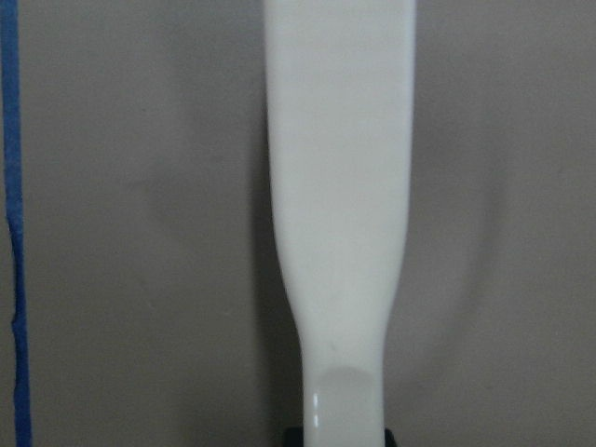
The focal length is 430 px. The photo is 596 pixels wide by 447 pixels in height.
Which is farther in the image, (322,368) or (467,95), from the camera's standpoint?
(467,95)

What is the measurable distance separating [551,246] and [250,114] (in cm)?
19.3

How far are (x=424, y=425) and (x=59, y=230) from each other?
9.84 inches

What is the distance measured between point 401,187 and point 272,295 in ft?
0.484

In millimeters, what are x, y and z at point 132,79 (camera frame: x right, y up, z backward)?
(-91, 78, -236)

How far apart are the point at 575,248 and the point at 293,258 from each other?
0.685 feet

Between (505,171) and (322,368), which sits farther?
(505,171)

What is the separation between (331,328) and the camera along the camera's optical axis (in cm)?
12.9

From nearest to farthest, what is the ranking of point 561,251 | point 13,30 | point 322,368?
point 322,368
point 13,30
point 561,251

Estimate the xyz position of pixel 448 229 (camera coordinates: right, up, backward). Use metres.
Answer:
(0.087, -0.004, -0.252)

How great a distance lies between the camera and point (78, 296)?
254 millimetres

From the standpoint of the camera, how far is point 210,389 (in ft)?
0.866

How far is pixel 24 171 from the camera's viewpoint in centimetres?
24.3

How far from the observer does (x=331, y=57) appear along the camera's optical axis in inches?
4.77

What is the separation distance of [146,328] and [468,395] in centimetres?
20.2

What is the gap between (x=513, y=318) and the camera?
261mm

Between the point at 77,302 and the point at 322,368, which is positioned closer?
the point at 322,368

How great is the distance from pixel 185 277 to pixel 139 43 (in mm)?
133

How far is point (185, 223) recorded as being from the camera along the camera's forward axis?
248 mm

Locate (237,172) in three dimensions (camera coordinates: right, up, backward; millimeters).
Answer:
(-35, 28, -245)

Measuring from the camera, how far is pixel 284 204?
12.8 centimetres

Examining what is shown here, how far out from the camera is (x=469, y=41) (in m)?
0.237

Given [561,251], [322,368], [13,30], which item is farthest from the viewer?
[561,251]
